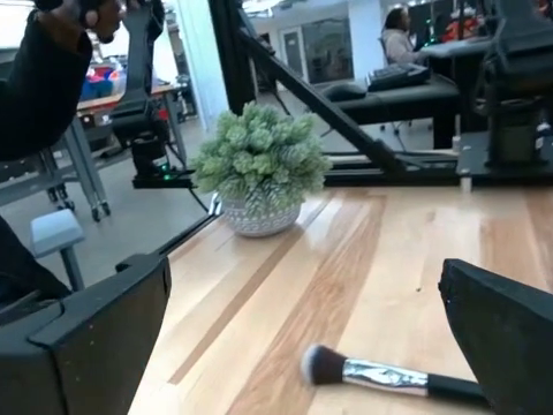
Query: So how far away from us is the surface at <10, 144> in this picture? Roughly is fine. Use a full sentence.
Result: The camera sees the surface at <10, 144> at a depth of 19 inches.
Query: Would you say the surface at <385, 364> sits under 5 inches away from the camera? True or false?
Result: false
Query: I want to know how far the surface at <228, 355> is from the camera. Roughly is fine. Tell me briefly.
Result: The surface at <228, 355> is at a depth of 10 inches.
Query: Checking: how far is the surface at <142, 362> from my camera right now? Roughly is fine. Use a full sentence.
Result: The range from the camera to the surface at <142, 362> is 3 inches.
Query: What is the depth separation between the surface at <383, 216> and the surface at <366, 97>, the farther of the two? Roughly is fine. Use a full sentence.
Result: Along the depth axis, the surface at <366, 97> lies beyond the surface at <383, 216> by 18 inches.
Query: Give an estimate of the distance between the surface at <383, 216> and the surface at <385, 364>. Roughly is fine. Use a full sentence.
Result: The Euclidean distance from the surface at <383, 216> to the surface at <385, 364> measures 9 inches.
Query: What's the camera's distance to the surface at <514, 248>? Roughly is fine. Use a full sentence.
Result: Relative to the camera, the surface at <514, 248> sits at a depth of 13 inches.
